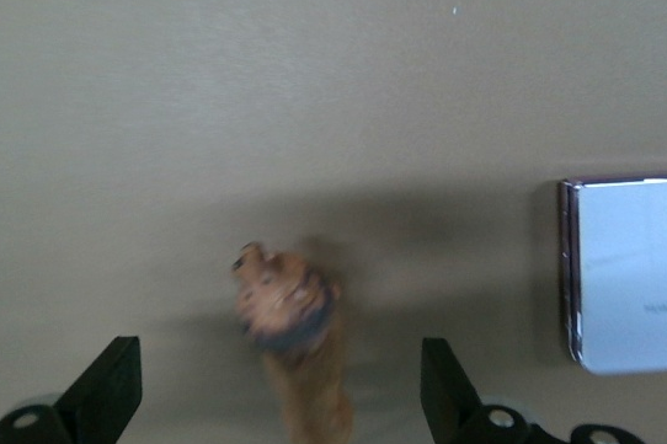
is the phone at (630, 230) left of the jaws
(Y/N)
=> N
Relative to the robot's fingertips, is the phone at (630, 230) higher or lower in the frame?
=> Higher
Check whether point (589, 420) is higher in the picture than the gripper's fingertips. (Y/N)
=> N
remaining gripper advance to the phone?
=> 1.8 inches
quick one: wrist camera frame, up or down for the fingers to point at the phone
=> Up
